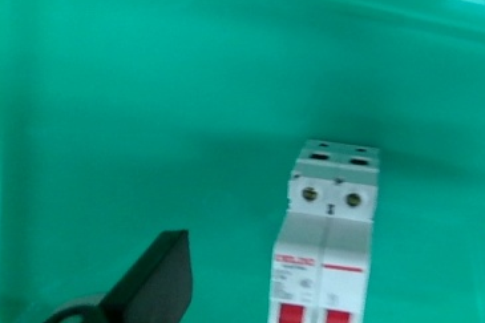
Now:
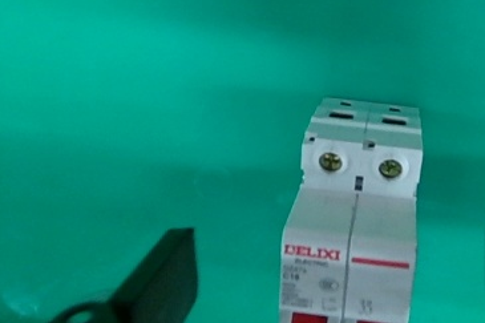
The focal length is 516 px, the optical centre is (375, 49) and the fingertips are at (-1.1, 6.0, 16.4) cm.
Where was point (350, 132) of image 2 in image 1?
[325, 171]
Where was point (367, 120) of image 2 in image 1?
[338, 161]
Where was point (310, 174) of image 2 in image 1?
[294, 202]
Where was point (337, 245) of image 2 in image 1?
[312, 255]
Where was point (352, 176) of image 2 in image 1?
[325, 204]
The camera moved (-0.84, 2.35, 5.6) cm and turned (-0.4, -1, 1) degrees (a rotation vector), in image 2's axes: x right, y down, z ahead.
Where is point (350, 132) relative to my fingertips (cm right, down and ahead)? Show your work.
In image 1: (325, 171)
Lens distortion: small
Corrected for the turn = (325, 171) rotated by (0.4, 1, -1) degrees = (336, 168)
Disparity in y = 168 - 132 = 36 px
Pixels from centre = 168 - 49 = 119 px
Depth = (focal length * move down - pixels from centre * move ahead) / disparity = (516 * 2.35 - 119 * 5.6) / 36 = (1212.6 - 666.4) / 36 = 546.2 / 36 = 15.2 cm
Right of the camera = (x - centre x) * depth / focal length = (350 - 375) * 15.2 / 516 = -0.7 cm
Down from the camera = (y - centre y) * depth / focal length = (132 - 49) * 15.2 / 516 = 2.4 cm
From the fingertips = (right, down, depth) - fingertips = (-0.7, 2.4, 15.2) - (-1.1, 6.0, 16.4) = (0.4, -3.6, -1.2) cm
Between the fingers? no
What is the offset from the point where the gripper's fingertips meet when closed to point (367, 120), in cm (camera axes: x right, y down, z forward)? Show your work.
In image 1: (338, 161)
Lens distortion: small
Corrected for the turn = (338, 161) rotated by (0.4, 1, -1) degrees = (349, 158)
Disparity in y = 158 - 120 = 38 px
Pixels from centre = 158 - 49 = 109 px
Depth = (focal length * move down - pixels from centre * move ahead) / disparity = (516 * 2.35 - 109 * 5.6) / 38 = (1212.6 - 610.4) / 38 = 602.2 / 38 = 15.8 cm
Right of the camera = (x - centre x) * depth / focal length = (367 - 375) * 15.8 / 516 = -0.2 cm
Down from the camera = (y - centre y) * depth / focal length = (120 - 49) * 15.8 / 516 = 2.2 cm
From the fingertips = (right, down, depth) - fingertips = (-0.2, 2.2, 15.8) - (-1.1, 6.0, 16.4) = (0.9, -3.8, -0.6) cm
Between the fingers? no
